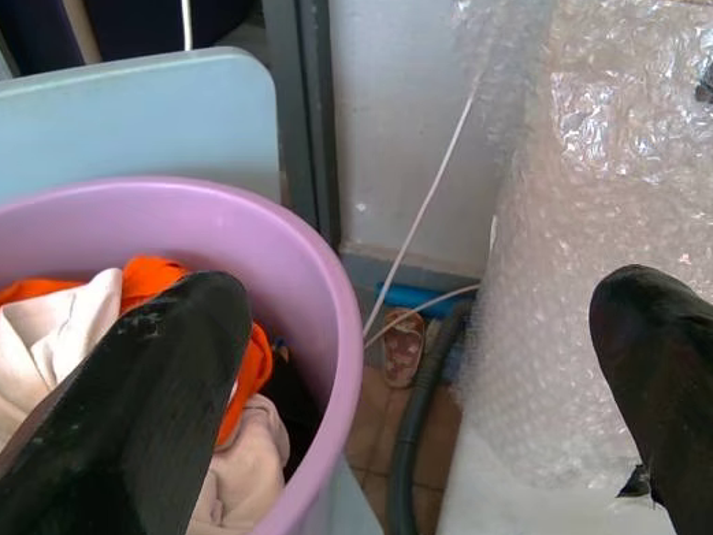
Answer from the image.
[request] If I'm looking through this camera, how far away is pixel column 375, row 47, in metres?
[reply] 0.819 m
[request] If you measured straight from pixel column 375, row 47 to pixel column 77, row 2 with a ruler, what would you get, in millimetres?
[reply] 817 mm
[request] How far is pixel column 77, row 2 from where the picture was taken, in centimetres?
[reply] 125.2 cm
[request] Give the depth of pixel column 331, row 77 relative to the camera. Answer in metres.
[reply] 0.858 m
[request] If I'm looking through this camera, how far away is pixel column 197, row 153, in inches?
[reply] 19.2 in
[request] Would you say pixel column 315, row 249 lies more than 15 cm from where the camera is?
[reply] yes
